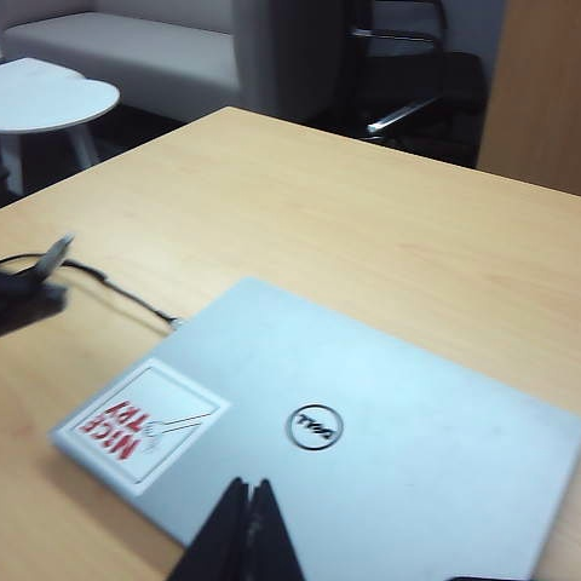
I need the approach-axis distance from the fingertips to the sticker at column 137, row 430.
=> 8.9 inches
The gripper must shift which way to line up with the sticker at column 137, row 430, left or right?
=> left
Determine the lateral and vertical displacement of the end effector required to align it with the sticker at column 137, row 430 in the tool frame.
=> left: 4.6 inches, down: 8.5 inches
